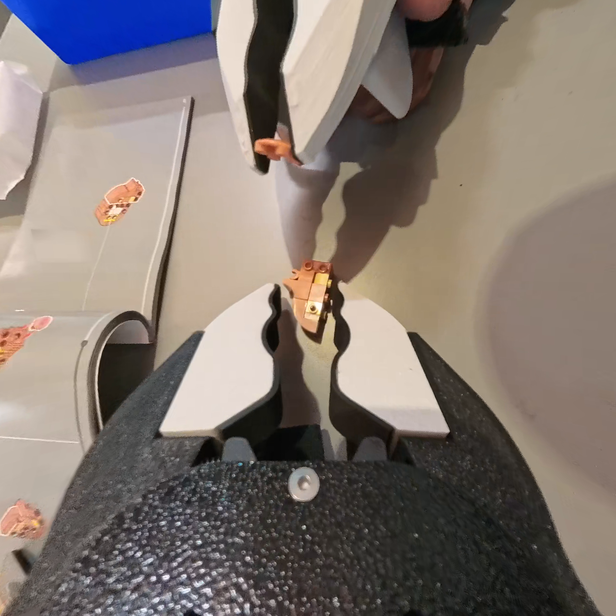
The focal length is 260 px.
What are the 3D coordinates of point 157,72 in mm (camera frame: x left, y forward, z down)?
(129, 222, -203)

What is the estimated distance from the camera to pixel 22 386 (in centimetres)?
12.4

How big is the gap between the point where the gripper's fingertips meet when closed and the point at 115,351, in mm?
127

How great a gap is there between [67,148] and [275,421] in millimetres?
288

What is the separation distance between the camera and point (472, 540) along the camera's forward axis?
0.139ft

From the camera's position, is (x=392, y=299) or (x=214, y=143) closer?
(x=392, y=299)

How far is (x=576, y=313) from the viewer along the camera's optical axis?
0.129 meters

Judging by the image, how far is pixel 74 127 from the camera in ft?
0.720

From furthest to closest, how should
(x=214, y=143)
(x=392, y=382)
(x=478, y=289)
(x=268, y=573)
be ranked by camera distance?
(x=214, y=143) → (x=478, y=289) → (x=392, y=382) → (x=268, y=573)

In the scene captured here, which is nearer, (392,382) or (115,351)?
(392,382)

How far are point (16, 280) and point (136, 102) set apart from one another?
16.8 cm

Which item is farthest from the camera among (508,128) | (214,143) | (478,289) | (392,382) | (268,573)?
(214,143)

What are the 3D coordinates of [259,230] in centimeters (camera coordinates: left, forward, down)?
(3.2, 16.9, -5.0)

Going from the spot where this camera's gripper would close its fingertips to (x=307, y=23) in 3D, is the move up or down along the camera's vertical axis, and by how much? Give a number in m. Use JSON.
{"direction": "up", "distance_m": 0.066}

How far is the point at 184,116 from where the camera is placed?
200 millimetres

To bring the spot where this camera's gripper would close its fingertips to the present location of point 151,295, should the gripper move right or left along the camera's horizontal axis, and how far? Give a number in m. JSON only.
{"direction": "left", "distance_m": 0.096}

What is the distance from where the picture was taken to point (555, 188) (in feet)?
0.479

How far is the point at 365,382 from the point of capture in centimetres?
7.4

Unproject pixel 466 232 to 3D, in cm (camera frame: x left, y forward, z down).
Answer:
(-9.0, 14.8, -4.3)

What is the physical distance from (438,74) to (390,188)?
0.311ft

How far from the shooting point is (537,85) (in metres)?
0.163

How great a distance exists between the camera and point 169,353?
0.156m

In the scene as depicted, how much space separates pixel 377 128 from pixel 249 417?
0.194 metres

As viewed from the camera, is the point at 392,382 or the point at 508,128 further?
the point at 508,128

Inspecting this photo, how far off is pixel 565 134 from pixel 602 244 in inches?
2.81

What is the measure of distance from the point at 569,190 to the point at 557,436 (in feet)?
0.430

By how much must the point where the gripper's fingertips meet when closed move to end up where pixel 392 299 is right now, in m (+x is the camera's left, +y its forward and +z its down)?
(-0.048, 0.002, 0.006)
